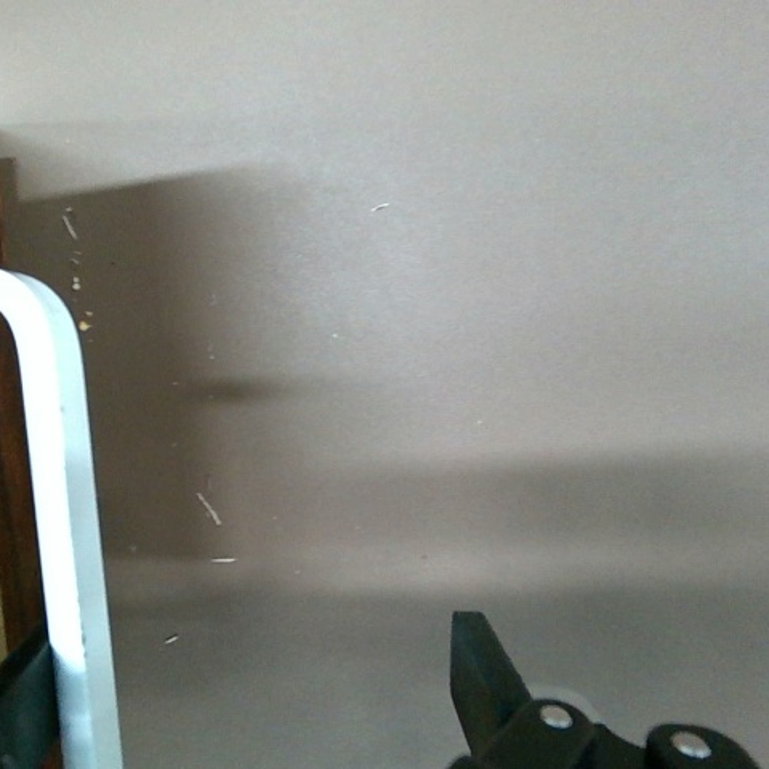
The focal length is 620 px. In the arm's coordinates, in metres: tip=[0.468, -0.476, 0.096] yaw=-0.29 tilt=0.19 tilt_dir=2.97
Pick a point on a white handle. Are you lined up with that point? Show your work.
White handle: pixel (36, 313)
Going straight down, the gripper lands at: (330, 509)
Offset right in the image: about -0.035 m
Offset up in the image: about 0.083 m
Image right, in the arm's axes = (cos(yaw), sin(yaw)) = (cos(-0.29), sin(-0.29)) = (0.958, -0.286)
Image up, in the arm's axes = (-sin(yaw), cos(yaw)) = (0.286, 0.958)
Move = offset right * image right + offset up * image up = -0.035 * (0.958, -0.286) + 0.083 * (0.286, 0.958) = (-0.010, 0.090) m
New position = tip + move = (0.468, -0.476) + (-0.010, 0.090) = (0.458, -0.386) m
Length of the move = sqrt((-0.010)^2 + 0.090^2) = 0.091 m
Lined up (within 0.02 m)? 0.091 >= 0.02, so no
